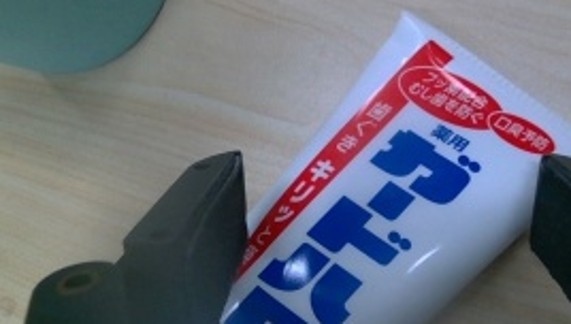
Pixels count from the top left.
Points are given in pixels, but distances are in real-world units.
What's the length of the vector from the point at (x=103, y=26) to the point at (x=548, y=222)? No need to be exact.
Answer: ~129 mm
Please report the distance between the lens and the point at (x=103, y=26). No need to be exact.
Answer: ~143 mm
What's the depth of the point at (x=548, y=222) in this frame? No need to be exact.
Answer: ~80 mm
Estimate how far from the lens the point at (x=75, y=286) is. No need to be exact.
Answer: ~68 mm
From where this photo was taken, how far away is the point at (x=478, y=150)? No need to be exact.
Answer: ~100 mm
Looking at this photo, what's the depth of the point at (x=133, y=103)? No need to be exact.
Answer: ~155 mm
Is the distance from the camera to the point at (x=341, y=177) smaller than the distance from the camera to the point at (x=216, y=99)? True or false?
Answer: true
